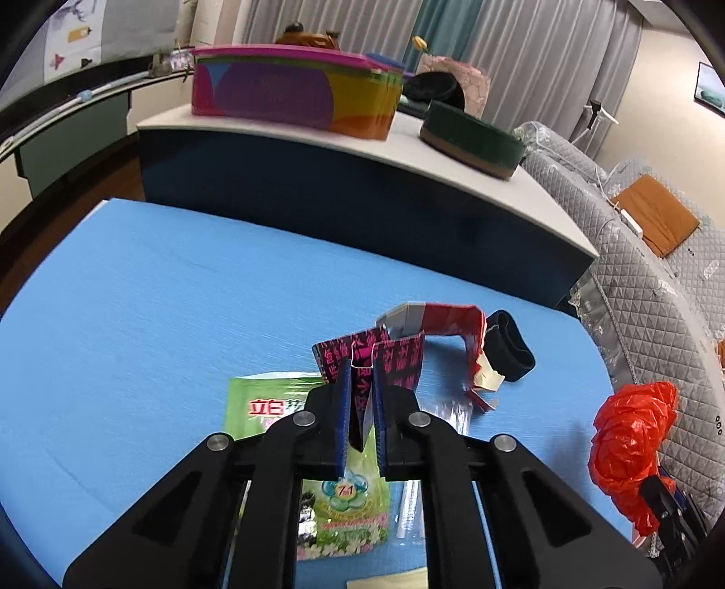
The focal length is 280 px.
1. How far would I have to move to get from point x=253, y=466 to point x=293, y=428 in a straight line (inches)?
0.7 in.
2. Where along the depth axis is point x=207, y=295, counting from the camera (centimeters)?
20.4 cm.
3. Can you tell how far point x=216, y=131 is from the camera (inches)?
8.5 in.
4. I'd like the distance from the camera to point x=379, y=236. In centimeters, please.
28.3 cm.
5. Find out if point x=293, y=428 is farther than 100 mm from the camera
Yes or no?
No.
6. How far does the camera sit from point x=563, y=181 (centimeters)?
93.9 cm.
